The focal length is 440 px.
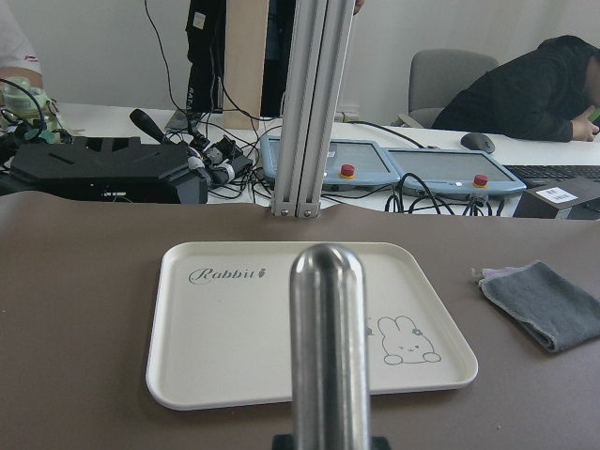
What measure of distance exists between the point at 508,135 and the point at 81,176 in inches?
51.67

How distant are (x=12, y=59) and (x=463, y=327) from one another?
127.8 centimetres

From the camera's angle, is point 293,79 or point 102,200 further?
point 102,200

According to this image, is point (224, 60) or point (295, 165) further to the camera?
point (224, 60)

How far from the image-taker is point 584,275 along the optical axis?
0.59 meters

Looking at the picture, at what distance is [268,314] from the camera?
45.4cm

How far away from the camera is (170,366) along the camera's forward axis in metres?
0.39

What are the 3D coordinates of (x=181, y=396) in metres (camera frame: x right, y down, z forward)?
(-0.098, 0.143, 0.361)

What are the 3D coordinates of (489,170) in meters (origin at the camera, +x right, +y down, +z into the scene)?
(0.460, -0.132, 1.060)

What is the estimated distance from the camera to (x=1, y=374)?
0.36 metres

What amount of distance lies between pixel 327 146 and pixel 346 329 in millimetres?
490

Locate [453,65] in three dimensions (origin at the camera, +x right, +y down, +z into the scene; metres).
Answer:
(0.676, -0.706, 1.934)

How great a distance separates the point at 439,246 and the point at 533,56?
123.3cm

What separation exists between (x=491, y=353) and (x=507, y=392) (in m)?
0.05

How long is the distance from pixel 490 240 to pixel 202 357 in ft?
1.49

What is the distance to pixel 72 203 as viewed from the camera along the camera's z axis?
1.905ft

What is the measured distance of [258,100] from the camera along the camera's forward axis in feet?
3.73

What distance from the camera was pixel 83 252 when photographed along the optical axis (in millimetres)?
501

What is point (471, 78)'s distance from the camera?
1996mm

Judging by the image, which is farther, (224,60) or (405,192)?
(224,60)

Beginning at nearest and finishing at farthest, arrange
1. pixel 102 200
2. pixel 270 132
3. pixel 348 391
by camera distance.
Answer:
1. pixel 348 391
2. pixel 102 200
3. pixel 270 132

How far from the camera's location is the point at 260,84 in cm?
111.4

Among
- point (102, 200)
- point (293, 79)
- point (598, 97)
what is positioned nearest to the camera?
point (293, 79)
